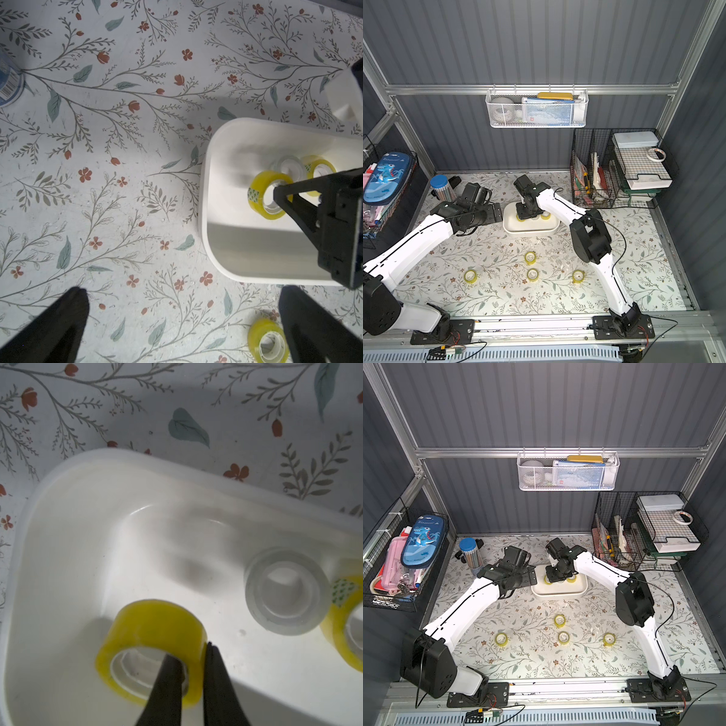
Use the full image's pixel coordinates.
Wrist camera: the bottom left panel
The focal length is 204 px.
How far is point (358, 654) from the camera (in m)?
0.115
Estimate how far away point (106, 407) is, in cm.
14.7
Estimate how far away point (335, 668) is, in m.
0.132
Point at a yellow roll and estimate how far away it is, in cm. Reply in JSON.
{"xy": [152, 630], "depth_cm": 8.4}
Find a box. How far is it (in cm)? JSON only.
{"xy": [65, 495], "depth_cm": 9.3}
